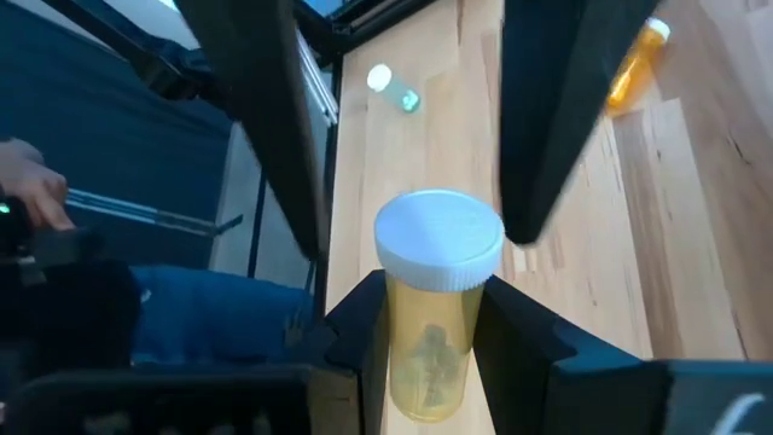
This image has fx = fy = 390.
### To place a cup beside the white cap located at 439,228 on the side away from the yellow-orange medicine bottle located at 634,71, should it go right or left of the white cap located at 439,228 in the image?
Left.

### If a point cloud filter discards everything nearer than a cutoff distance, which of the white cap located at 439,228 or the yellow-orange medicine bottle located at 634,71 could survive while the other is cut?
The yellow-orange medicine bottle.

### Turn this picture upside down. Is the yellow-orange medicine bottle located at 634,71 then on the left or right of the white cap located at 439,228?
Left.

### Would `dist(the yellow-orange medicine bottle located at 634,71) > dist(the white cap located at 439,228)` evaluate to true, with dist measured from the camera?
Yes.

